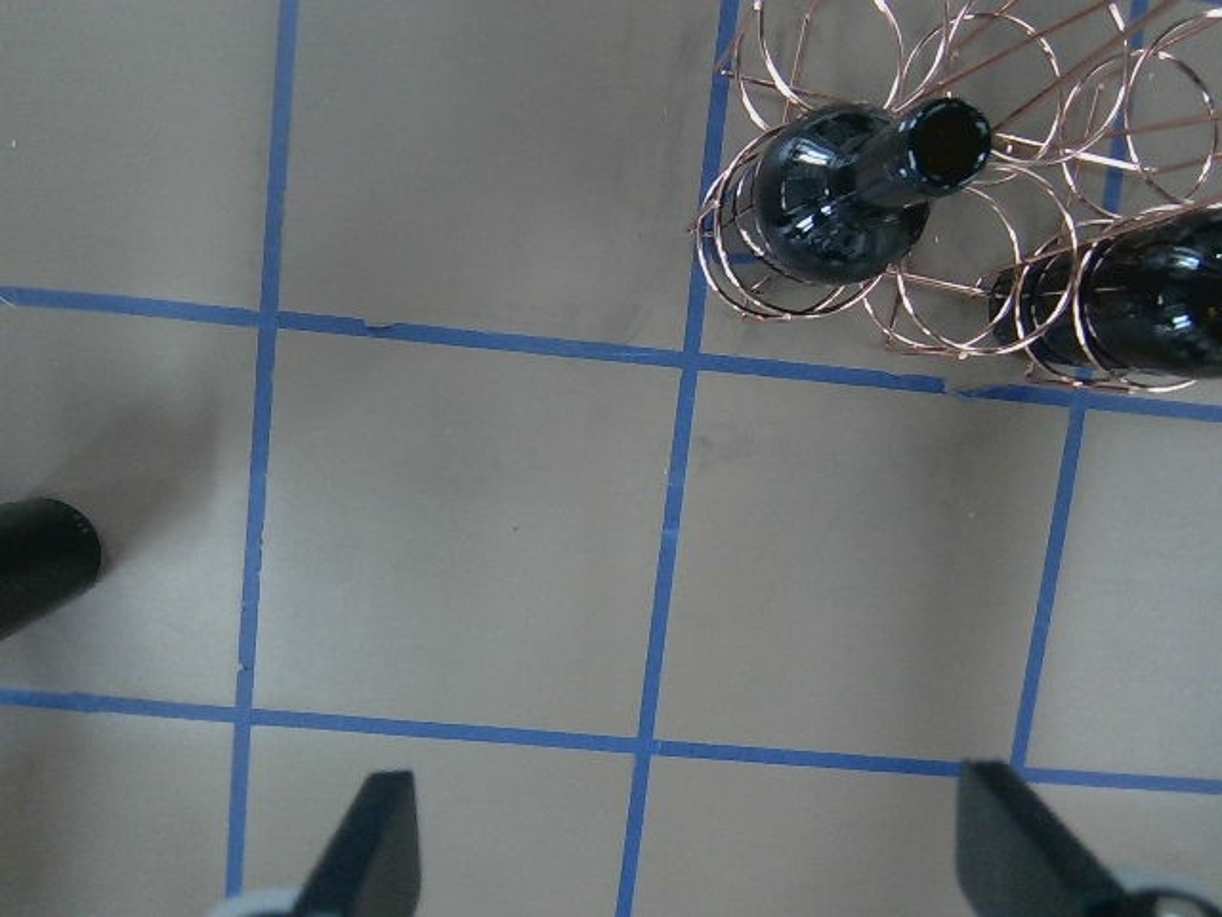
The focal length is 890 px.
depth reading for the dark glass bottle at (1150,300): 373 millimeters.
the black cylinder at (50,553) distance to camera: 468 millimeters.
